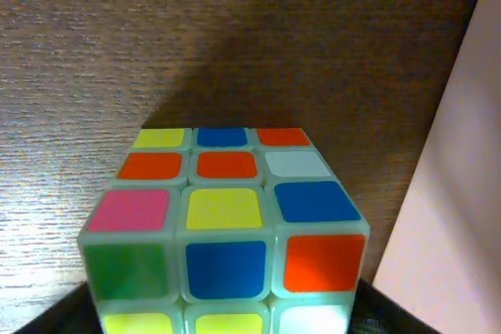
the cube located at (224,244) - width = 2 cm.
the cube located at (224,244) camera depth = 6 cm.
